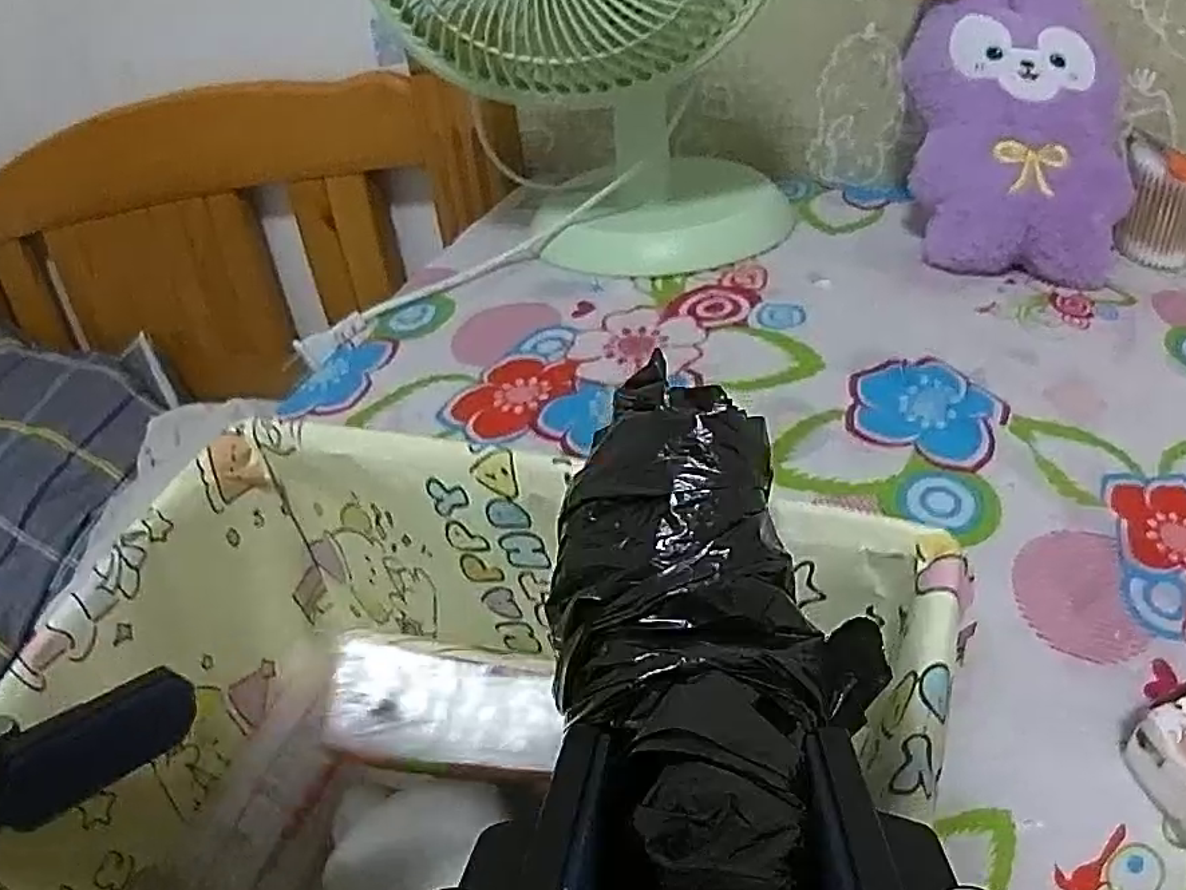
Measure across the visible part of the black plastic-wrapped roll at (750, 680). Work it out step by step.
Actual size: about 5.3 cm
Edges: (561, 704), (885, 663)
Apparent size = sqrt((885 - 561)^2 + (704 - 663)^2) = 327 px
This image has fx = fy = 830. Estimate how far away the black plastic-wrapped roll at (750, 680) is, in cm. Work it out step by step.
Depth = focal length * actual size / apparent size = 830 * 5.3 / 327 = 13.5 cm
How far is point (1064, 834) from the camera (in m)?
0.21
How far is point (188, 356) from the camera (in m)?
0.80
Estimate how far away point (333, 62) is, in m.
0.56
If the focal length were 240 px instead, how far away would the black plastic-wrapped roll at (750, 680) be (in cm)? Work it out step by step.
Depth = focal length * actual size / apparent size = 240 * 5.3 / 327 = 3.9 cm
